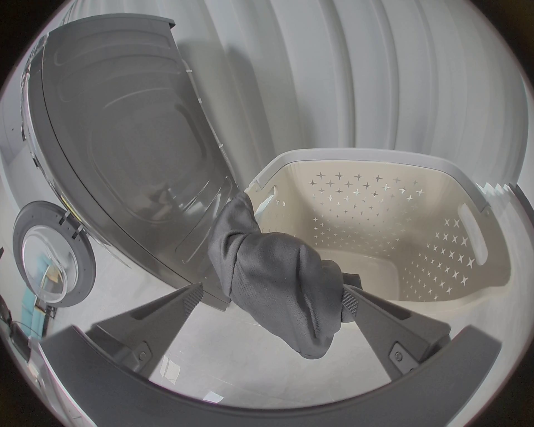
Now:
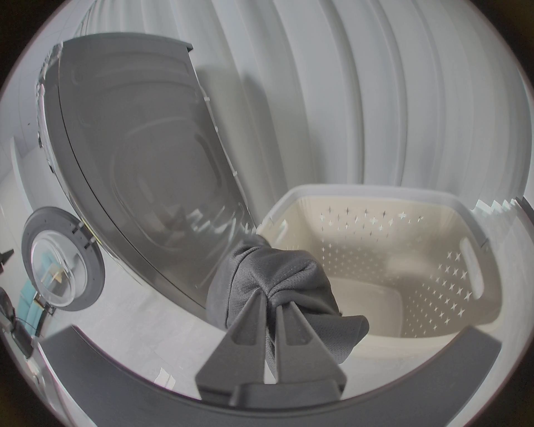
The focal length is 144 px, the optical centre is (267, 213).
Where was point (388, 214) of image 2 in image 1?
[382, 179]
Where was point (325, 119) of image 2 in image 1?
[314, 89]
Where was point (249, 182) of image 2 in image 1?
[237, 156]
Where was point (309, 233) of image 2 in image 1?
[300, 201]
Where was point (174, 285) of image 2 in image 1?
[160, 261]
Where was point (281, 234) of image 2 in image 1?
[269, 199]
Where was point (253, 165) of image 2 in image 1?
[240, 139]
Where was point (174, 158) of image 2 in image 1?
[154, 128]
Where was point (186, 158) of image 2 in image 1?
[167, 128]
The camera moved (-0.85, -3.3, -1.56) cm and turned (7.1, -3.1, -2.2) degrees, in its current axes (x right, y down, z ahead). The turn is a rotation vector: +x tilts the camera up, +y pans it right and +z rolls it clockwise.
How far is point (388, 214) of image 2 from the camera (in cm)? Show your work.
In image 1: (382, 179)
Lens distortion: too large to triangulate
Depth ~ 24.9 cm
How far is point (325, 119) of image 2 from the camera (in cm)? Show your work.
In image 1: (314, 89)
Lens distortion: too large to triangulate
Depth ~ 44.1 cm
